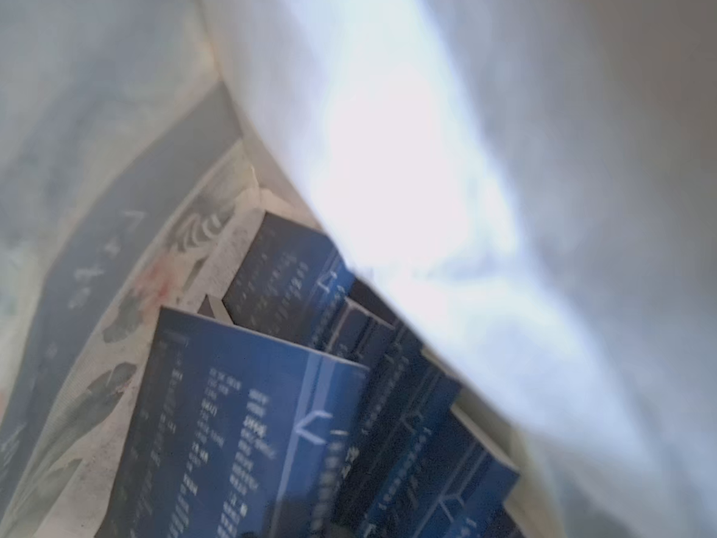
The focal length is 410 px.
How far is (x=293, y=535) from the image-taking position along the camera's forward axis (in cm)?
7.9

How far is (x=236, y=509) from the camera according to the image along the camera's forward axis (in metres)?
0.087

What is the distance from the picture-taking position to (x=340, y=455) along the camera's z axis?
81 mm

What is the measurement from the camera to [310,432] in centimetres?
8.0

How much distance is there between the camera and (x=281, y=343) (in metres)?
0.088

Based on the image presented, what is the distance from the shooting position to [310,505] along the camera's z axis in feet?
0.261

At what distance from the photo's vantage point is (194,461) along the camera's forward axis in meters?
0.101

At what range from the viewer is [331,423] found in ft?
0.260
